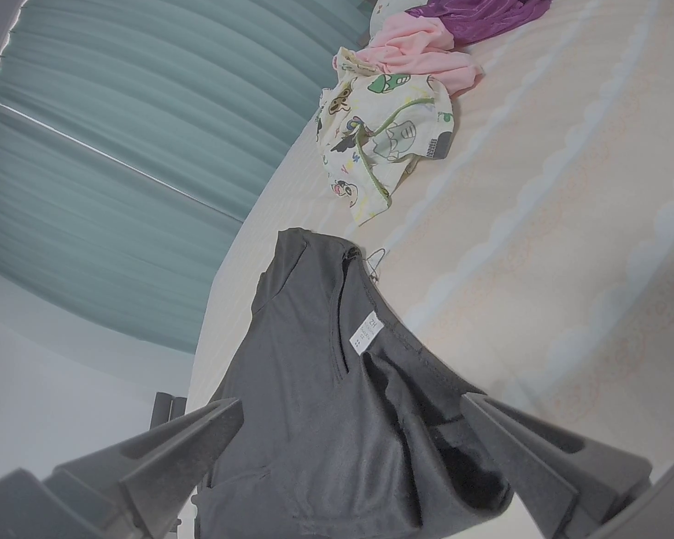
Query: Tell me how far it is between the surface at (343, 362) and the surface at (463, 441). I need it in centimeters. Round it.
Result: Roughly 11cm
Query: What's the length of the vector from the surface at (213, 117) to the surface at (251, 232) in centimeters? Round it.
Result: Roughly 92cm
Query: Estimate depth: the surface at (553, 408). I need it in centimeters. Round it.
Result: Roughly 7cm
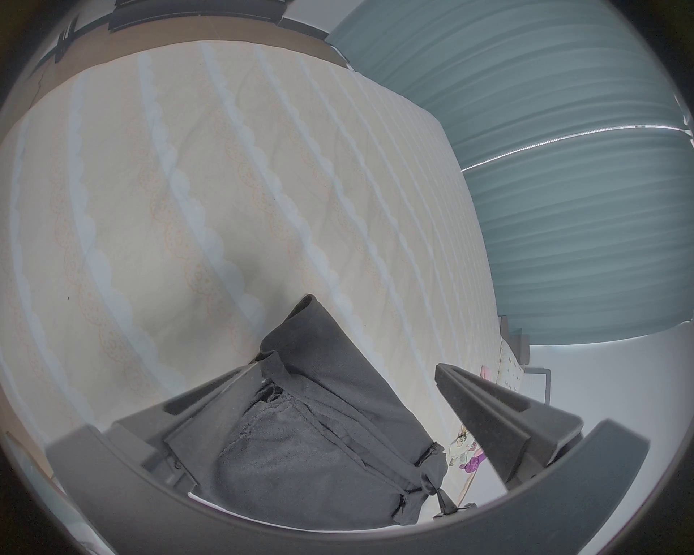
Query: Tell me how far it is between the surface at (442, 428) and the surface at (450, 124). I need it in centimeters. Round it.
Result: Roughly 164cm
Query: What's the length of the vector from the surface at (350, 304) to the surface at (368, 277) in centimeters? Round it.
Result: Roughly 4cm
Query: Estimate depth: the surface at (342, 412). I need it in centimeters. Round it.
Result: Roughly 16cm
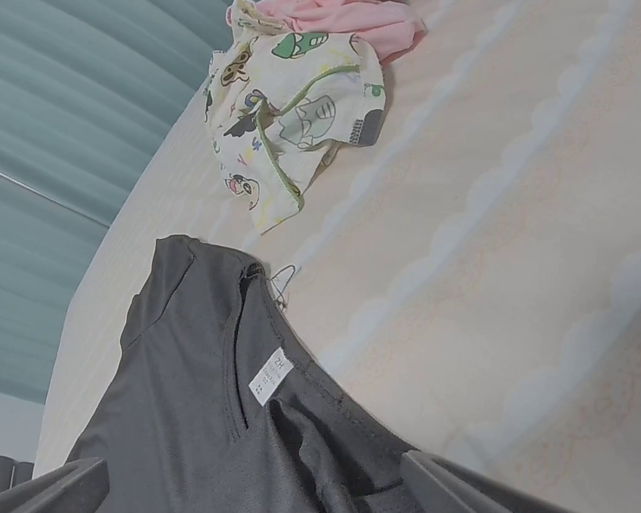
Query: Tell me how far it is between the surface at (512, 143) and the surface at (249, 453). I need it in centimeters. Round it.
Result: Roughly 21cm
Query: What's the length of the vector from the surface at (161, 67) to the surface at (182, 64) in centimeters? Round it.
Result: Roughly 9cm
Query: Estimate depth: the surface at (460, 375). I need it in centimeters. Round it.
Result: Roughly 12cm
